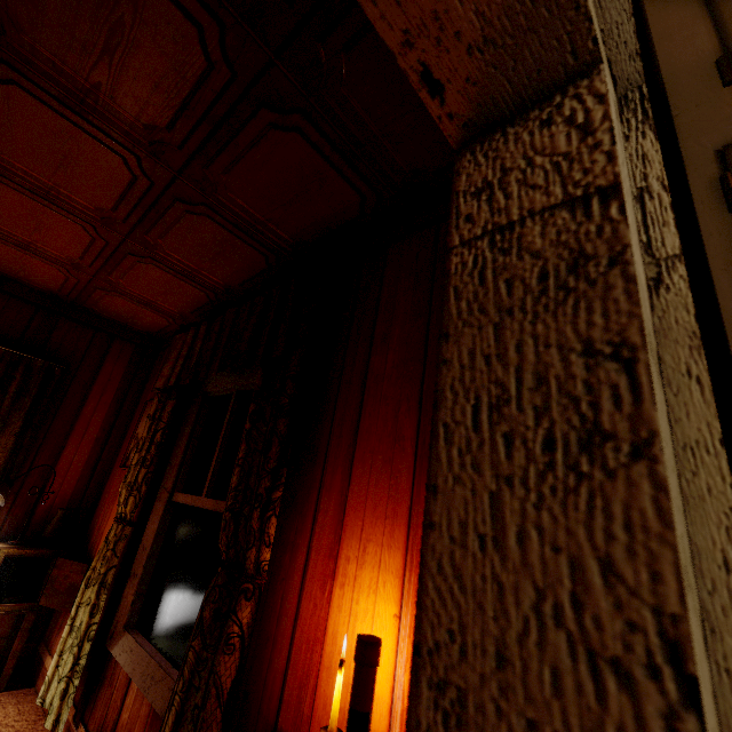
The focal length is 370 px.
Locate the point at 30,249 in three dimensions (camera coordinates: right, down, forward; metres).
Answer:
(-2.46, -0.85, 2.68)

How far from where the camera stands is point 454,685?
0.33 m

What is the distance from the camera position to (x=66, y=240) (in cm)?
250

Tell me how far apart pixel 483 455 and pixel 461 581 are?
0.13m

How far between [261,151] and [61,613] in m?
3.73

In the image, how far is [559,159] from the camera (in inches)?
19.0

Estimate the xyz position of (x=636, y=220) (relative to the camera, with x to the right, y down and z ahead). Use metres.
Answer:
(0.39, -0.21, 0.52)

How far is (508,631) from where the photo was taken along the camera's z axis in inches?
12.6

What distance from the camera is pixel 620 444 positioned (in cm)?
32

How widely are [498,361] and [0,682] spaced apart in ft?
13.5

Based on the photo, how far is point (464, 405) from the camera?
436mm

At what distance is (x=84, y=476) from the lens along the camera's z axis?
337 cm

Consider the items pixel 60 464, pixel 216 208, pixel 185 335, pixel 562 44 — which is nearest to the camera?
pixel 562 44

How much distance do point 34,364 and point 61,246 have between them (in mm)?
1212

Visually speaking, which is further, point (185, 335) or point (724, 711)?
point (185, 335)

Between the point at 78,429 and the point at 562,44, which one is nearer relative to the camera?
the point at 562,44

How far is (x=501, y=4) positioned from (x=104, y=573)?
3.05 metres

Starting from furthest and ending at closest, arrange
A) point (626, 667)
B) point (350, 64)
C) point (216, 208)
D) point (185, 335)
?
point (185, 335) > point (216, 208) > point (350, 64) > point (626, 667)

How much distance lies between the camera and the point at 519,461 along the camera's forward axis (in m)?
0.37

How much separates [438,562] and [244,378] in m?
2.10

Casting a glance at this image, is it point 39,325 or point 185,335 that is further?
point 39,325

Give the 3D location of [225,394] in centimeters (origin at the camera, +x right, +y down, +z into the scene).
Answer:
(-97, 19, 253)

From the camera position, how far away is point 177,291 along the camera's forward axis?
2.91 m
